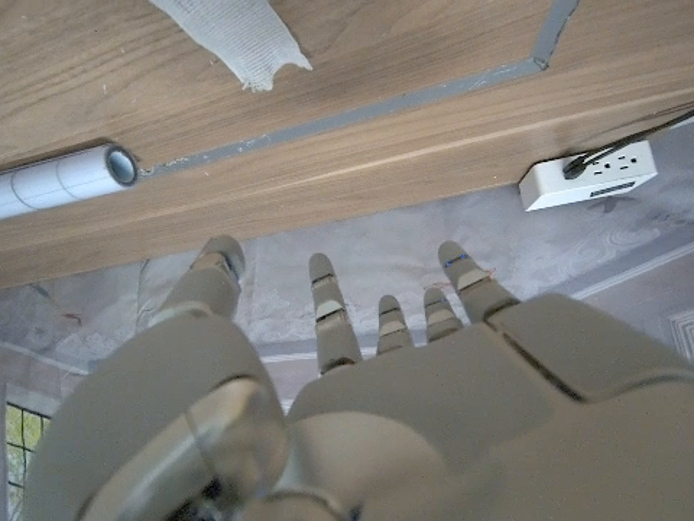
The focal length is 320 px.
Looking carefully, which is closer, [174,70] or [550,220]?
[174,70]

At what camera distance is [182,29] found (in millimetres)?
199

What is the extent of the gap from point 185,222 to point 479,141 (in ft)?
1.376

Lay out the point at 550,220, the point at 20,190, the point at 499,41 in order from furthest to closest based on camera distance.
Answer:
1. the point at 550,220
2. the point at 20,190
3. the point at 499,41

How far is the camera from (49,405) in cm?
62.3

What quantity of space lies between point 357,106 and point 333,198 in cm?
19.5

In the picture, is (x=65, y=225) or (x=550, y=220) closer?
(x=65, y=225)

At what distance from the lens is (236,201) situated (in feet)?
1.446

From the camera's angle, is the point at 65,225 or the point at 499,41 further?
the point at 65,225

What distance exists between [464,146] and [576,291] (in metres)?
0.276

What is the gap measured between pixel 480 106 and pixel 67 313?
2.658ft

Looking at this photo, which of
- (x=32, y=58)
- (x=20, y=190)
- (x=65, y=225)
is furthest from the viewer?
(x=65, y=225)

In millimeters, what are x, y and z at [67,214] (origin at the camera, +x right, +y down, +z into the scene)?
(-354, -53, 405)

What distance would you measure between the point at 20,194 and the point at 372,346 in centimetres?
43.8

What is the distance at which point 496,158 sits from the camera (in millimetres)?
429

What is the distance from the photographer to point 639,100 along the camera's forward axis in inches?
13.69

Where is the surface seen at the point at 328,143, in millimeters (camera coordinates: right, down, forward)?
(-19, -111, 339)

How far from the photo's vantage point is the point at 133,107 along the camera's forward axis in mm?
253

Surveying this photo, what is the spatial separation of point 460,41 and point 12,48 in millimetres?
288

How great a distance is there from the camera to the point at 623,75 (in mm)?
305

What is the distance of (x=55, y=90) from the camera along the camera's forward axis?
228 millimetres

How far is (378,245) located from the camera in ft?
1.814

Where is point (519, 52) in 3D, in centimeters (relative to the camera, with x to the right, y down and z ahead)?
(13.5, -14.9, 25.6)
